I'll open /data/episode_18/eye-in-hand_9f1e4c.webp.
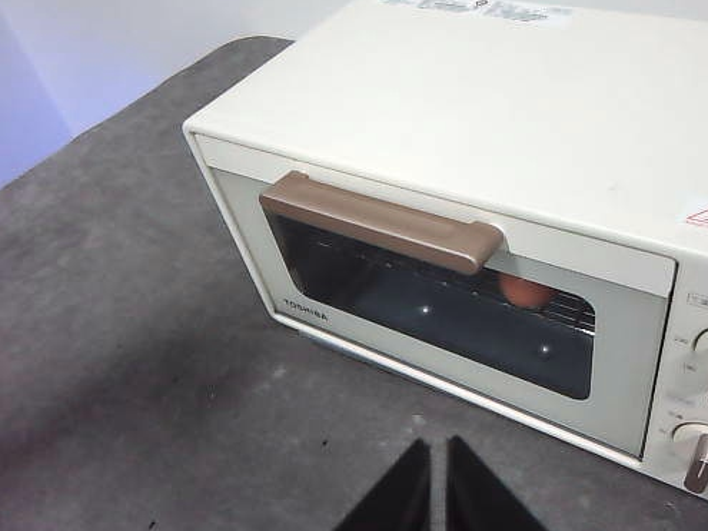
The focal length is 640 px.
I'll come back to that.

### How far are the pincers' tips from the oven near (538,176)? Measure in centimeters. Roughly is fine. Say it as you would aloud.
Twenty-one centimetres.

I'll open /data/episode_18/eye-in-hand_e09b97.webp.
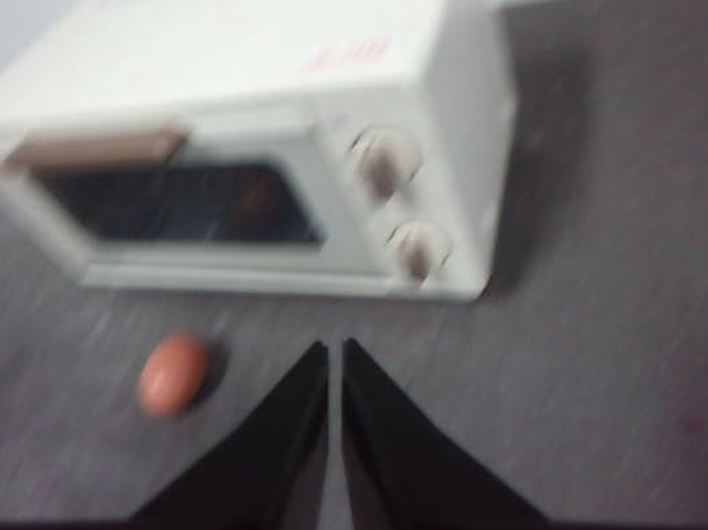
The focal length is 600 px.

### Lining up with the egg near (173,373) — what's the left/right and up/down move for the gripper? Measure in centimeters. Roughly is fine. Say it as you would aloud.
Left eleven centimetres, then down eighteen centimetres.

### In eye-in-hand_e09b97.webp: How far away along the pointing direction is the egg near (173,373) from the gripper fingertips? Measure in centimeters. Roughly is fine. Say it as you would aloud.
Twenty-five centimetres.

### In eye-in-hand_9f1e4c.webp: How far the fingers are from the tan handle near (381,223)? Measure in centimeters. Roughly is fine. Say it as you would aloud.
Twenty-two centimetres.

